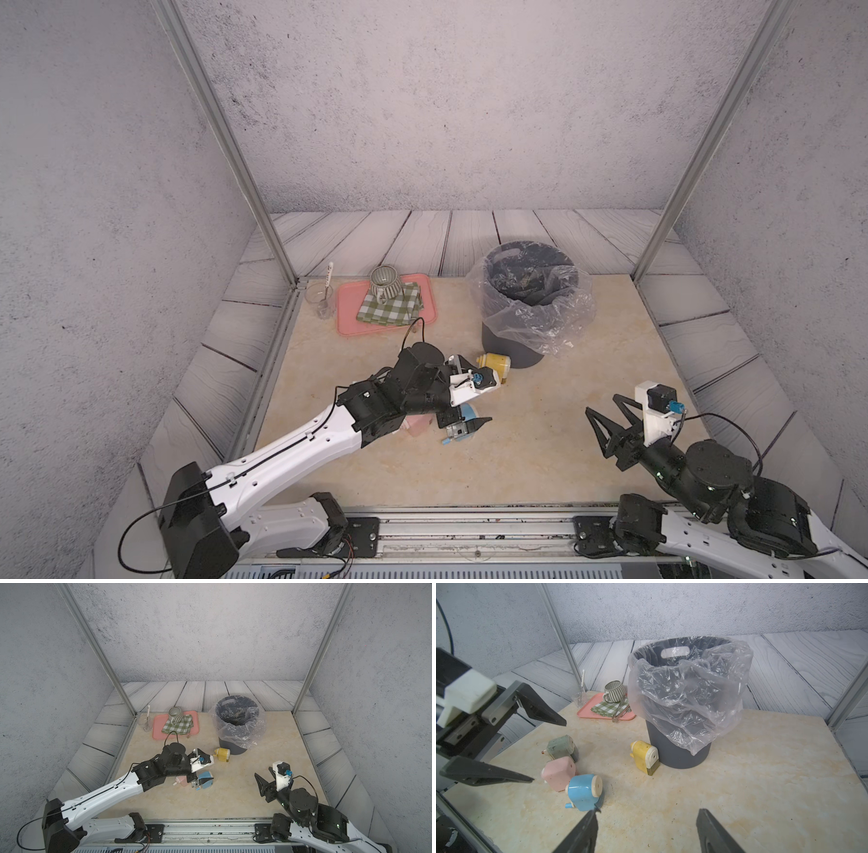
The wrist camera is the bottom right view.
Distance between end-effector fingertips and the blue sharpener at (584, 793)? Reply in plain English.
roughly 0.302 metres

